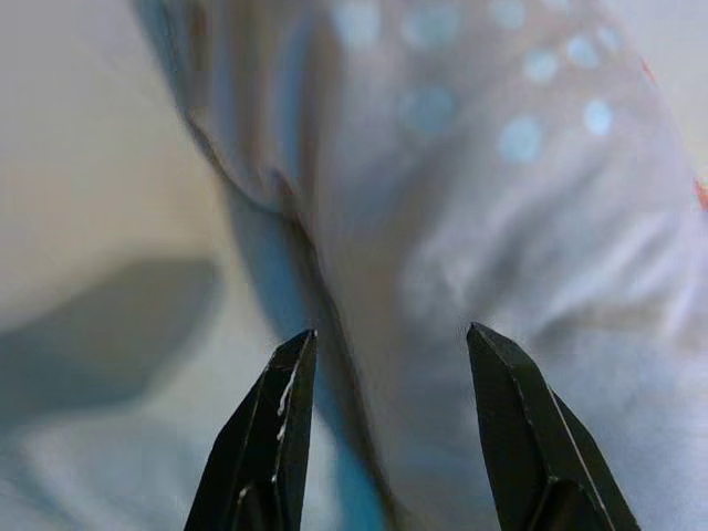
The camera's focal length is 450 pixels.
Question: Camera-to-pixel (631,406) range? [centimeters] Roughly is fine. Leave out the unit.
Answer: 13

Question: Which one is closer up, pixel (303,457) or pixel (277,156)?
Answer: pixel (303,457)

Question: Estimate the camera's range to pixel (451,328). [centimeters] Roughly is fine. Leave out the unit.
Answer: 13

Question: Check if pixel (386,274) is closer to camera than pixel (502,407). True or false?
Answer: False.

